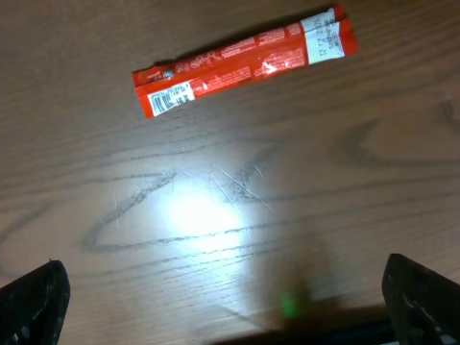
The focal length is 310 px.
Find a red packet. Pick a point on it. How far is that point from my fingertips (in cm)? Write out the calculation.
Where the fingertips would meet: pixel (219, 286), depth ≈ 9.5 cm
Red packet: pixel (313, 41), depth ≈ 21.2 cm
Forward = object depth - fingertip depth = 21.2 - 9.5 = 11.7 cm
Right of the fingertips ≈ 6.4 cm
Down from the fingertips ≈ -12.3 cm
Straight-line distance = √(forward² + right² + down²) = √(11.7² + 6.4² + (-12.3)²) = 18.1 cm
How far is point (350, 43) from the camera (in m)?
0.214
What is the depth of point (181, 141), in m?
0.243
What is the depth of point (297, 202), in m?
0.263
